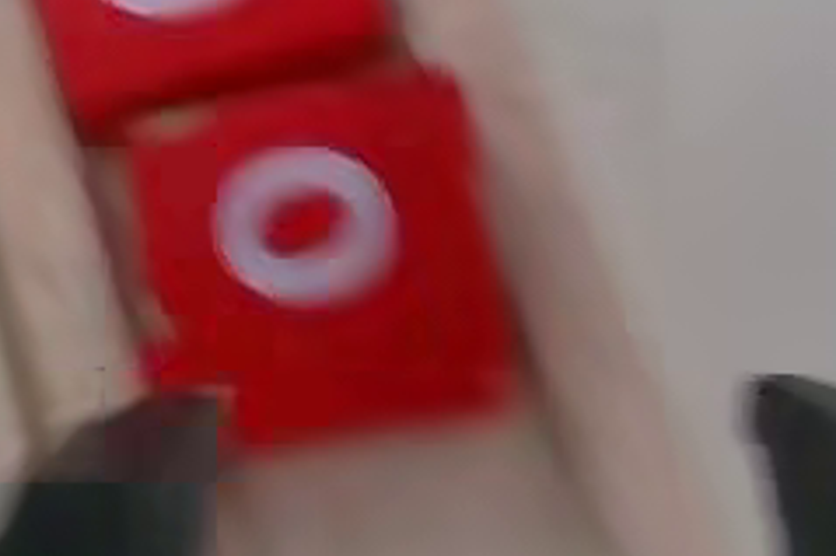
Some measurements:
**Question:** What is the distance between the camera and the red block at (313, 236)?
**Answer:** About 13.0 cm

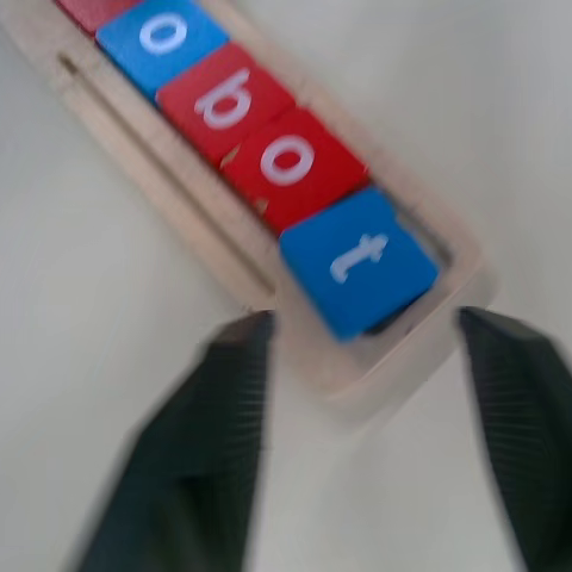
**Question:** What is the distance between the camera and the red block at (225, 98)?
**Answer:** About 14.8 cm

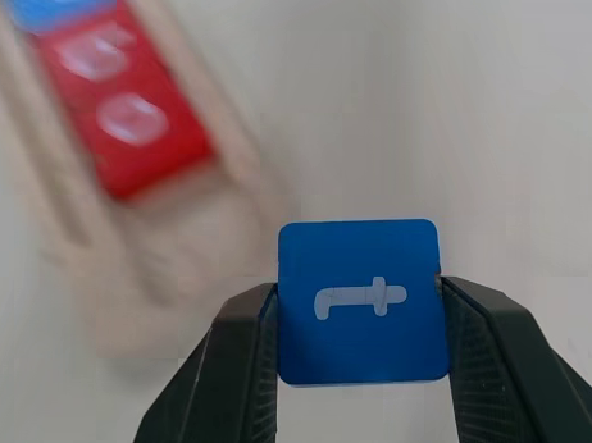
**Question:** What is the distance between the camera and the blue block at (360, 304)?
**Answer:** About 9.7 cm

